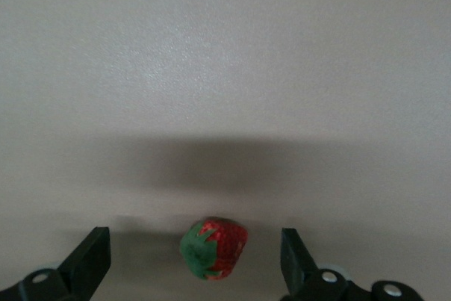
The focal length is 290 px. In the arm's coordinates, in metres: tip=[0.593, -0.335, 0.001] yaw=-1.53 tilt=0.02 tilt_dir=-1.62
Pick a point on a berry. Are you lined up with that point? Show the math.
Berry: at (213, 249)
Going straight down, the gripper lands at: (196, 234)
Error right in the image ≈ 0.009 m
Error up in the image ≈ 0.002 m
Image right, in the arm's axes = (cos(yaw), sin(yaw)) = (cos(-1.53), sin(-1.53)) = (0.041, -0.999)
Image up, in the arm's axes = (-sin(yaw), cos(yaw)) = (0.999, 0.041)
Move = error right × image right + error up × image up = 0.009 × (0.041, -0.999) + 0.002 × (0.999, 0.041) = (0.002, -0.009) m
Goal = tip + move = (0.593, -0.335) + (0.002, -0.009) = (0.595, -0.344) m
Length of the move = √(0.002² + (-0.009)²) = 0.009 m
Lined up (within 0.02 m)? 0.009 < 0.02, so yes
